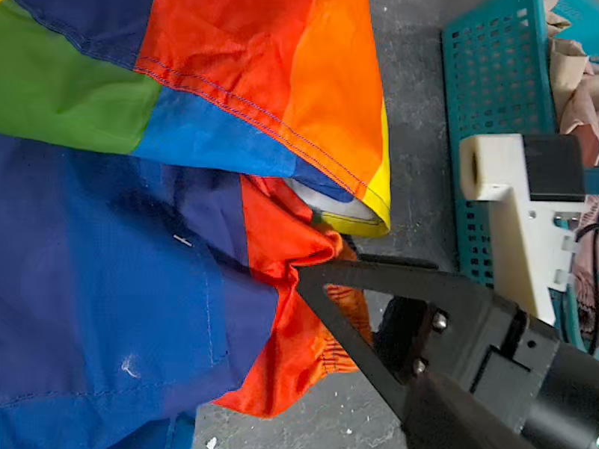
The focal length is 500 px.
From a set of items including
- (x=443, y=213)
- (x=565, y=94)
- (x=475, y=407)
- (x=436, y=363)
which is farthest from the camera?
(x=443, y=213)

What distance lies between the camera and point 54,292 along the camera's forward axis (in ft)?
0.65

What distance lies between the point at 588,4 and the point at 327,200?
0.55 meters

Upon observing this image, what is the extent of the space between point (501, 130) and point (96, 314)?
454 mm

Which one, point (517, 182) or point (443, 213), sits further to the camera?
point (443, 213)

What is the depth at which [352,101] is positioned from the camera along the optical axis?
0.23 meters

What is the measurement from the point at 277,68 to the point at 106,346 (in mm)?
131

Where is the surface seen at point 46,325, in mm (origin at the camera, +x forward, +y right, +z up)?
(199, -105, -40)

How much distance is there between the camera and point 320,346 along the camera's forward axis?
1.002 feet

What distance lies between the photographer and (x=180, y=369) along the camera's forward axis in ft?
0.75

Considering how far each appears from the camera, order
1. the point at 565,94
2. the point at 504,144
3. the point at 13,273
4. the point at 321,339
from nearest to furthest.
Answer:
1. the point at 13,273
2. the point at 504,144
3. the point at 321,339
4. the point at 565,94

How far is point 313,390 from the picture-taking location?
0.41 metres

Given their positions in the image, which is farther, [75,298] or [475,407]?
[75,298]

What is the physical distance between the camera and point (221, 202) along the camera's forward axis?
0.785 ft

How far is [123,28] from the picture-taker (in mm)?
180

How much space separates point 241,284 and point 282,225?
33mm

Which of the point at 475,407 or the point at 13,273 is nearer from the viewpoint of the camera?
the point at 475,407

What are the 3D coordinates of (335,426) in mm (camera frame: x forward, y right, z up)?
(433, 19, -138)

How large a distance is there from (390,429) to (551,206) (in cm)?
27.8

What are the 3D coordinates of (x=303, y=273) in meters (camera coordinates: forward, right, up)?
(0.263, -0.001, -0.021)

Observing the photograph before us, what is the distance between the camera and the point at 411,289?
0.26 m

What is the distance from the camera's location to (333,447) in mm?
431

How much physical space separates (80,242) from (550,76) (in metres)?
0.45
